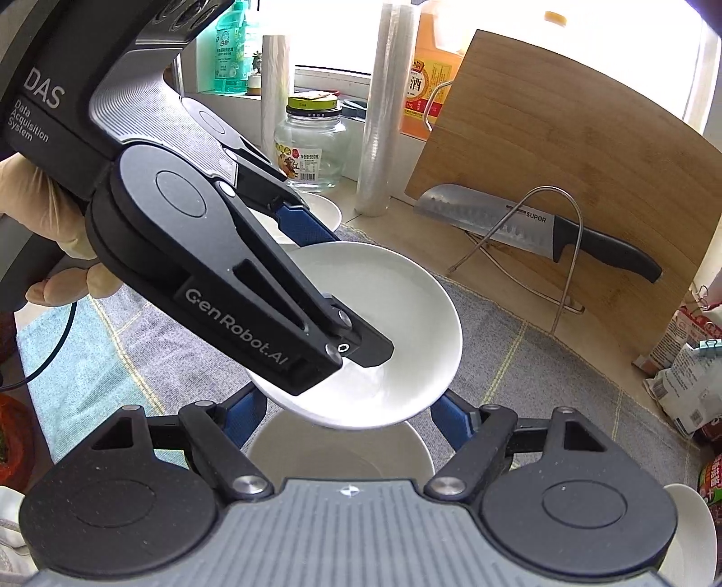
camera depth of the spot at (272, 327): 0.085 m
camera depth of the mat at (541, 370): 0.298 m
camera depth of the spot at (204, 173): 0.099 m
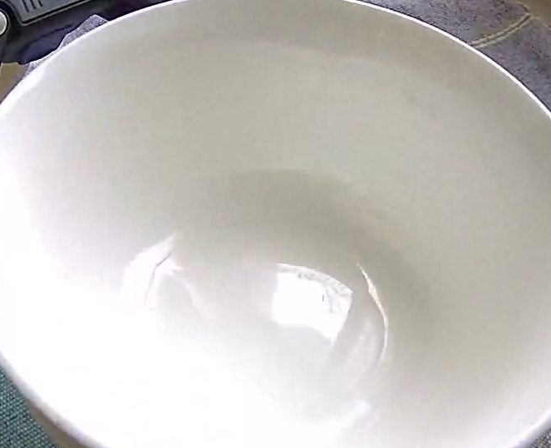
camera depth of the top bowl at (284, 234): 0.139 m
camera depth of the spot at (87, 16): 0.150 m
camera depth of the spot at (231, 4): 0.124 m
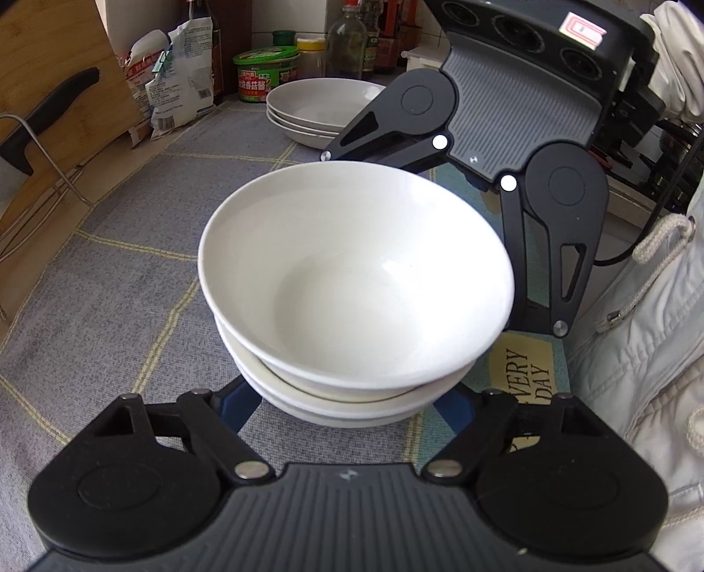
camera depth of the grey cloth at (110, 285): 0.198 m
camera depth of the spot at (465, 122): 0.134 m
camera depth of the teal mat at (528, 373): 0.189 m
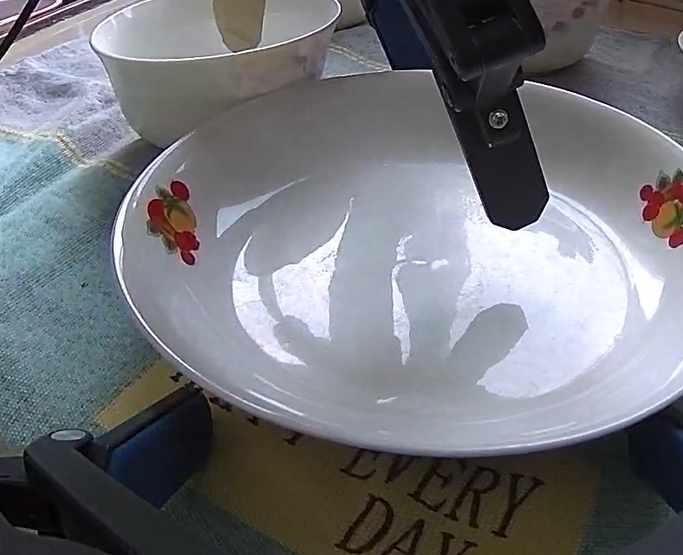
camera depth of the spot at (183, 17): 0.298 m
camera depth of the spot at (452, 114): 0.159 m
camera depth of the spot at (58, 449): 0.086 m
